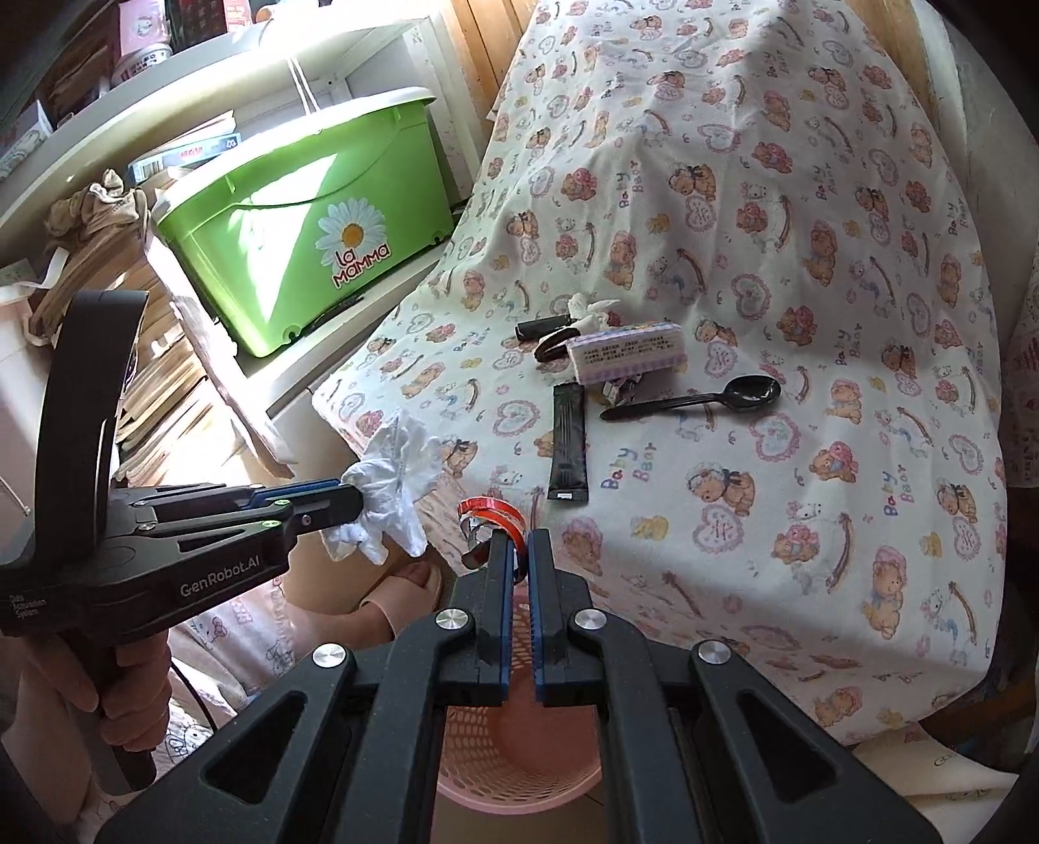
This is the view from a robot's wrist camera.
So how far away from us is the long black sachet in this picture (cm)? Round it.
Answer: approximately 23 centimetres
Tell which is farther away: the tissue pack or the curled red-and-silver wrapper.
Answer: the tissue pack
Determine the physical width of the tissue pack. Answer in cm. Round it.
Answer: approximately 3 centimetres
Quick one: depth of the black plastic spoon (cm)? Round it.
Answer: approximately 23 centimetres
Tell me the distance from the camera to the basket. Answer in cm. Round it.
Answer: approximately 40 centimetres
